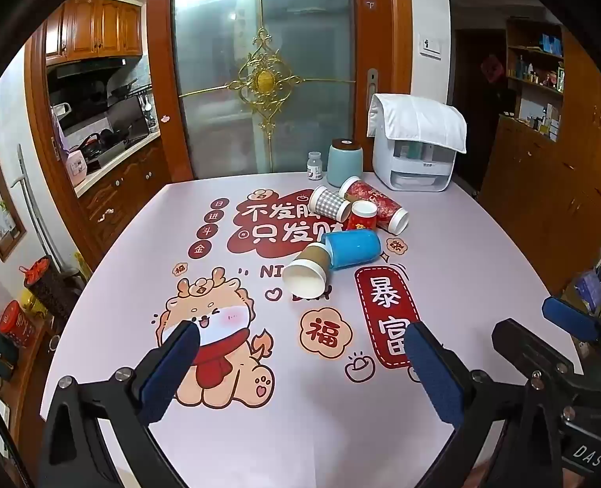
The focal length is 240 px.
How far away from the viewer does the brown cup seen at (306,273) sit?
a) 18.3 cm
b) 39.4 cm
b
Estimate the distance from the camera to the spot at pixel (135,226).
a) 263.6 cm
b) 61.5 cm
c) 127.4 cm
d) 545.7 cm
b
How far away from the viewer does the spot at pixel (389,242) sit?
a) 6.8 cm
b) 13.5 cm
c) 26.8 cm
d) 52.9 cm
d
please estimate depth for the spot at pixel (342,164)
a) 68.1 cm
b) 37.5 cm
a
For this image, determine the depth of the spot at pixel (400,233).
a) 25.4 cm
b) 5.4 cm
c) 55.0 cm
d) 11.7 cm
c
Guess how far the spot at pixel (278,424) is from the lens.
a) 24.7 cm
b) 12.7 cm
a
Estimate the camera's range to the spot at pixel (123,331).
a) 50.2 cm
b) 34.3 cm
b
